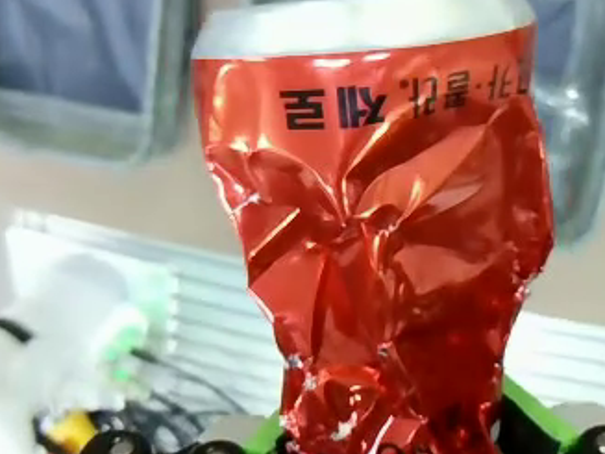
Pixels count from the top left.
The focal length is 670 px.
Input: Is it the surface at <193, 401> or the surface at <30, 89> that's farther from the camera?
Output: surface at <193, 401>
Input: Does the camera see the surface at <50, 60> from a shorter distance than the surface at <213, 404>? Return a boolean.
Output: True
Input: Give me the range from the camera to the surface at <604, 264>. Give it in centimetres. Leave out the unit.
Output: 55.4
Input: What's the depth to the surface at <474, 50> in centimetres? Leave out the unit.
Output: 9.1
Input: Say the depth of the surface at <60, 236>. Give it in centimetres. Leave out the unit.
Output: 84.9
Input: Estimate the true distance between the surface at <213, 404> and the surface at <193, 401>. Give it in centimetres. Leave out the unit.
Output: 2.8
